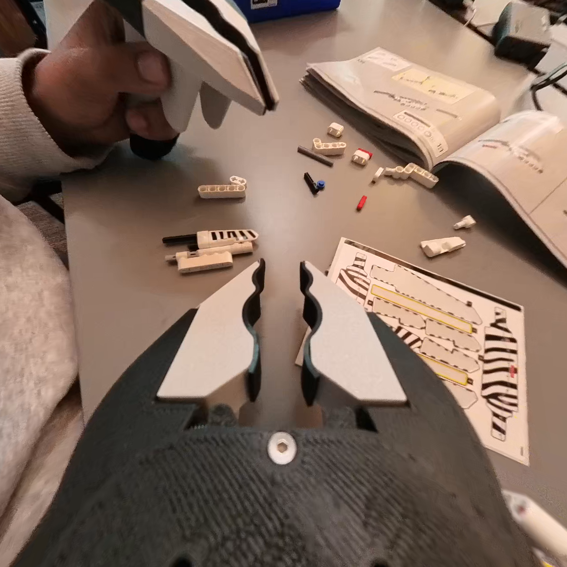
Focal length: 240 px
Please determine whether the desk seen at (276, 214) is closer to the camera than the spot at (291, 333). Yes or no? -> no
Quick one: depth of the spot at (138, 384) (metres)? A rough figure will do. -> 0.07 m
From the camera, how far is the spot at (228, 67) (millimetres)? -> 112 mm
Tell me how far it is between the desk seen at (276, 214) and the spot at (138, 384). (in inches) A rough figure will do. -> 7 in
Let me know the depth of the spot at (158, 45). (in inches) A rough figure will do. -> 4 in
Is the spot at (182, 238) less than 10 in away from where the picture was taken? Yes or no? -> yes
